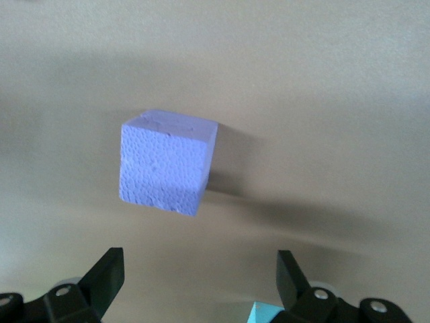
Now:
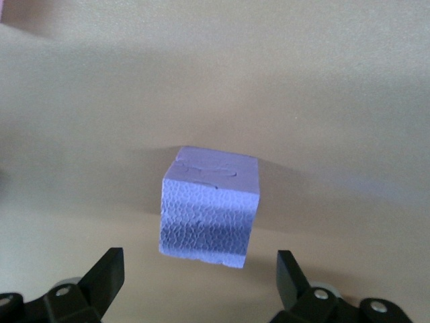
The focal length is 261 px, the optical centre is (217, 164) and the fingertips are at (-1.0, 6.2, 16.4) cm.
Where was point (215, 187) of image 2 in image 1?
[167, 134]
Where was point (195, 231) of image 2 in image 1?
[151, 177]
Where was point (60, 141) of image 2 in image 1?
[38, 100]
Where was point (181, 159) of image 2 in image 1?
[145, 116]
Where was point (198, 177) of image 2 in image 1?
[155, 127]
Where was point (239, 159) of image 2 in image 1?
[200, 121]
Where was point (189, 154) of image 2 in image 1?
[153, 113]
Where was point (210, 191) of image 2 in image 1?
[163, 137]
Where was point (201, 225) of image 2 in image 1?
[156, 171]
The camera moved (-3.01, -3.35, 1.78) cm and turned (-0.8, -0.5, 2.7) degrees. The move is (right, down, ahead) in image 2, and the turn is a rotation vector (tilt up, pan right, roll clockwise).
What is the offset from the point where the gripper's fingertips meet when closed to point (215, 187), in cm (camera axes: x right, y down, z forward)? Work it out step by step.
Same point in image 1: (167, 134)
Lens distortion: small
Without the rotation = (167, 134) rotated by (0.8, 0.5, -2.7) degrees = (168, 133)
Parallax in y = 133 - 187 = -54 px
Pixels from centre = 133 - 164 = -31 px
Depth = (focal length × move down - pixels from centre × move ahead) / parallax = (261 × (-3.35) - (-31) × 1.78) / (-54) = (-874.35 - (-55.18)) / (-54) = -819.17 / (-54) = 15.2 cm
Right of the camera = (x - centre x) × depth / focal length = (215 - 217) × 15.2 / 261 = -0.1 cm
Down from the camera = (y - centre y) × depth / focal length = (187 - 164) × 15.2 / 261 = 1.3 cm
Offset = (right, down, depth) - fingertips = (-0.1, 1.3, 15.2) - (-1.0, 6.2, 16.4) = (0.9, -4.9, -1.2) cm
Would the fingertips close on that exact spot? no
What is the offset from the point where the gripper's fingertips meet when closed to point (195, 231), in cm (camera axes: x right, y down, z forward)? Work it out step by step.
Same point in image 1: (151, 177)
Lens distortion: small
Without the rotation = (151, 177) rotated by (0.8, 0.5, -2.7) degrees = (154, 176)
Parallax in y = 176 - 231 = -55 px
Pixels from centre = 176 - 164 = 12 px
Depth = (focal length × move down - pixels from centre × move ahead) / parallax = (261 × (-3.35) - 12 × 1.78) / (-55) = (-874.35 - 21.36) / (-55) = -895.71 / (-55) = 16.3 cm
Right of the camera = (x - centre x) × depth / focal length = (195 - 217) × 16.3 / 261 = -1.4 cm
Down from the camera = (y - centre y) × depth / focal length = (231 - 164) × 16.3 / 261 = 4.2 cm
Offset = (right, down, depth) - fingertips = (-1.4, 4.2, 16.3) - (-1.0, 6.2, 16.4) = (-0.4, -2.0, -0.1) cm
Would the fingertips close on that exact spot? no
